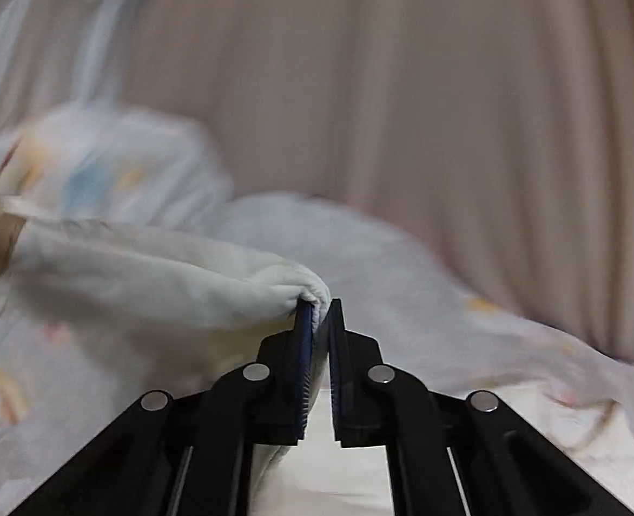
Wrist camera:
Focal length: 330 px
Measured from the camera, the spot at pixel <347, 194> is 0.49 m away.
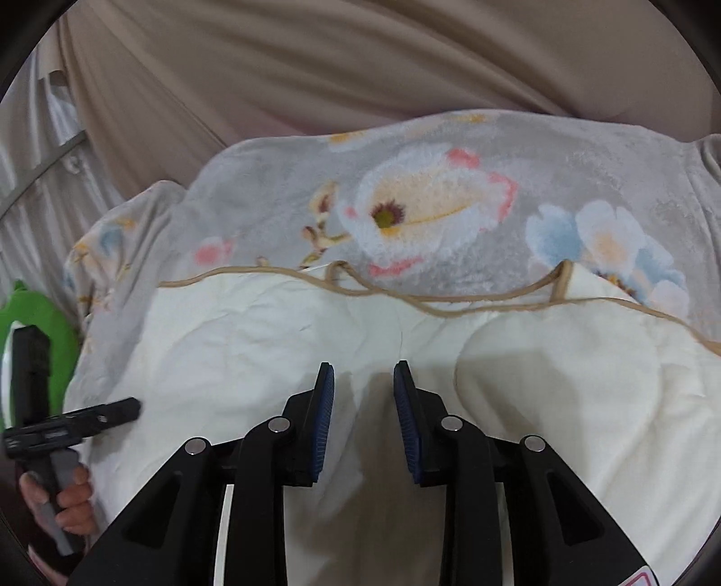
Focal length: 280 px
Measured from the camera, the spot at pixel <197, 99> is 0.37 m away.
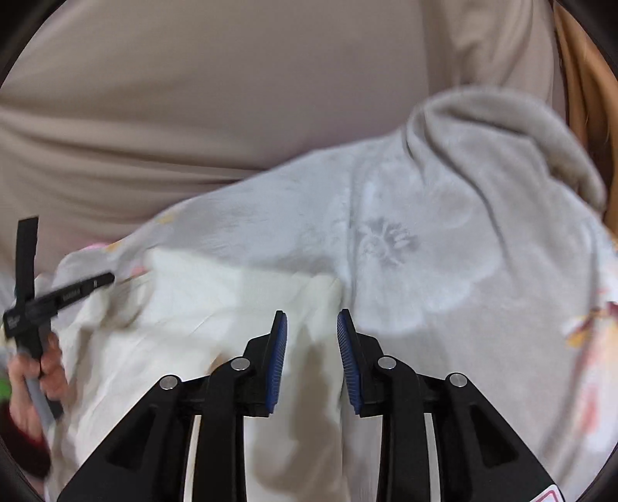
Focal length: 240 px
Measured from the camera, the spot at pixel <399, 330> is 0.15 m away.
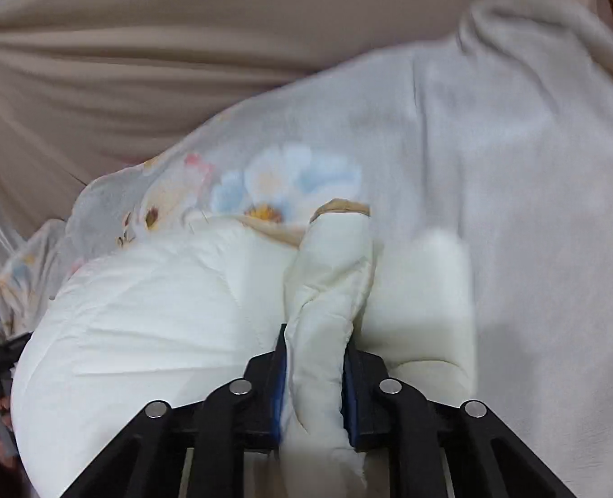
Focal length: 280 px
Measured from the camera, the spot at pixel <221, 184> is 0.32 m away.
